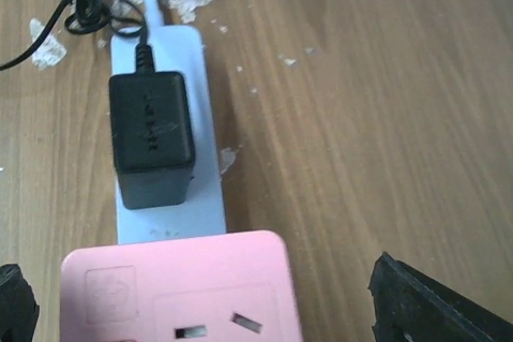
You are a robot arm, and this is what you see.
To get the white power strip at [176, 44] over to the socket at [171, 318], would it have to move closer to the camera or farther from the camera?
Closer
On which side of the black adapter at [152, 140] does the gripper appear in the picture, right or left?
Right
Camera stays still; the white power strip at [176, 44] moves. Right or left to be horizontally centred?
Right
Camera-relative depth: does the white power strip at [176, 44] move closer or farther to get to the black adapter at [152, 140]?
Closer
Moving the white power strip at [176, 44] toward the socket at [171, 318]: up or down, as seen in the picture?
Down
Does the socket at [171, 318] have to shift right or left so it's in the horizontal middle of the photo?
Right
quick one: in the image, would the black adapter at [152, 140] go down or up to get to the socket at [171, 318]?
Down
